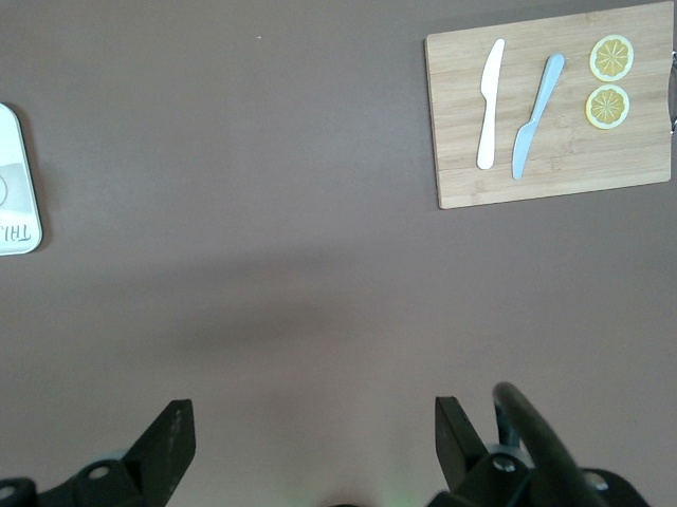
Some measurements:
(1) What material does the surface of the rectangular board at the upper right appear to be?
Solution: Light-coloured wood or bamboo
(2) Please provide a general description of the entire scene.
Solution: The photo shows a plain grey-brown surface with a light wooden board at the upper right, which holds two knives and two lemon slices. Part of a pale, rounded object with lettering is visible at the left edge. Black gripper parts appear along the bottom of the view.
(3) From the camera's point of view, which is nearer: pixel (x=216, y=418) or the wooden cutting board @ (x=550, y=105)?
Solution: wooden cutting board @ (x=550, y=105)
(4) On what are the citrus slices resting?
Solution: On the wooden cutting board
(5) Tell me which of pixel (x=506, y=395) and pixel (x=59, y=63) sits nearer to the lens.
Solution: pixel (x=506, y=395)
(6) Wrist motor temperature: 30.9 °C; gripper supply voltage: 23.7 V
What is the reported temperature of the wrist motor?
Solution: The wrist motor temperature is reported as 30.9 °C.
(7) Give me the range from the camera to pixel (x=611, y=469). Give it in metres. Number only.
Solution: 0.667
